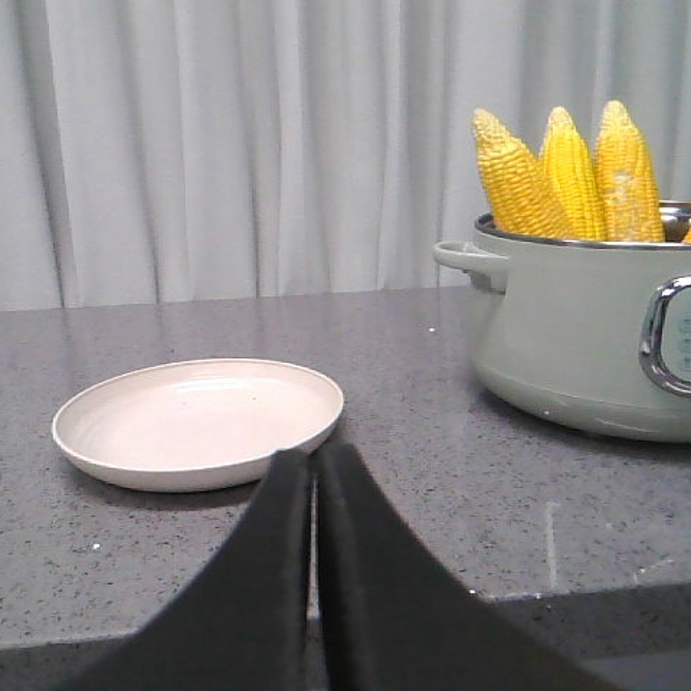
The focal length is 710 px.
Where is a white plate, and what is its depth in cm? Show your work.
Location: (190, 425)
Edges: (54, 436), (338, 414)
Size in the image = sqrt((338 - 54)^2 + (436 - 414)^2) = 285 px
Real size ≈ 18.3 cm
Depth = focal length * real size / size in the image = 710 * 18.3 / 285 = 45.6 cm
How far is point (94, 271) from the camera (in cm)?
89.8
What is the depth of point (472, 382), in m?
0.590
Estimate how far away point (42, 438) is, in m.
0.514
